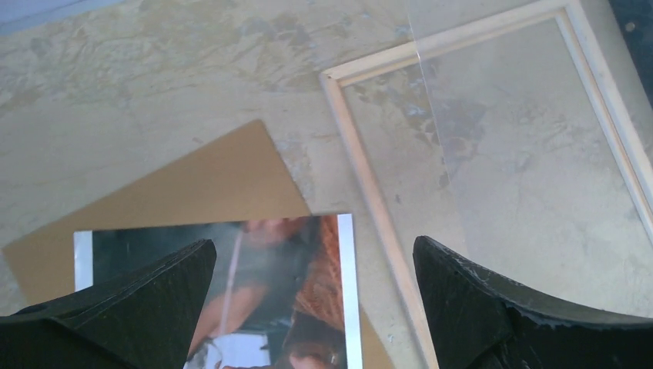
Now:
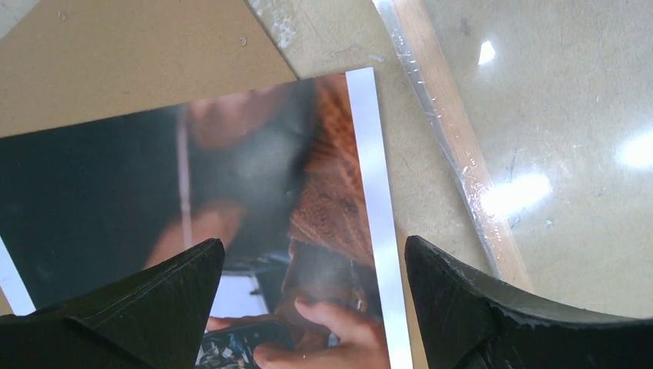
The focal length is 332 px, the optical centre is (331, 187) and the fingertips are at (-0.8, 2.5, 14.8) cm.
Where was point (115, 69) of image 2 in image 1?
[209, 198]
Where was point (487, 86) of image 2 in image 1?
[409, 229]
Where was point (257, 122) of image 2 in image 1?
[284, 236]
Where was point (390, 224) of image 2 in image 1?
[355, 303]
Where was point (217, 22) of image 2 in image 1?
[272, 181]
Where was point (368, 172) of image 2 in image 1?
[345, 270]
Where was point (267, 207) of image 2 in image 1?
[282, 287]
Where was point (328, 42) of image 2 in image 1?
[329, 198]
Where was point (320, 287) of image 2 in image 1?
[308, 345]
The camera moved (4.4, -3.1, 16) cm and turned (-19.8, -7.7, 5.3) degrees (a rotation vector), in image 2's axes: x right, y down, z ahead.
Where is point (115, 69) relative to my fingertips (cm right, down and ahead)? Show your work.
In image 1: (209, 198)
Lens distortion: small
Without the rotation = (209, 198) rotated by (19.8, 7.7, -5.3) degrees = (250, 91)
Parallax in x = 250 - 115 = 135 px
Pixels from centre = 250 - 331 = -81 px
Depth = (focal length · move right - pixels from centre · move ahead) / parallax = (332 · 4.4 - (-81) · 16) / 135 = (1460.8 - (-1296)) / 135 = 2756.8 / 135 = 20.4 cm
Right of the camera ≈ -13.4 cm
Down from the camera ≈ -7.4 cm
Offset = (right, down, depth) - fingertips = (-13.4, -7.4, 20.4) - (-0.8, 2.5, 14.8) = (-12.6, -9.9, 5.6) cm
Is that point where the fingertips would close? no
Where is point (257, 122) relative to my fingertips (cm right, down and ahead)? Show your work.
In image 1: (284, 236)
Lens distortion: small
Without the rotation = (284, 236) rotated by (19.8, 7.7, -5.3) degrees = (328, 122)
Parallax in x = 328 - 257 = 71 px
Pixels from centre = 328 - 331 = -3 px
Depth = (focal length · move right - pixels from centre · move ahead) / parallax = (332 · 4.4 - (-3) · 16) / 71 = (1460.8 - (-48)) / 71 = 1508.8 / 71 = 21.3 cm
Right of the camera = (x - centre x) · depth / focal length = (257 - 331) · 21.3 / 332 = -4.7 cm
Down from the camera = (y - centre y) · depth / focal length = (122 - 187) · 21.3 / 332 = -4.2 cm
Offset = (right, down, depth) - fingertips = (-4.7, -4.2, 21.3) - (-0.8, 2.5, 14.8) = (-3.9, -6.7, 6.5) cm
Is that point where the fingertips would close? no
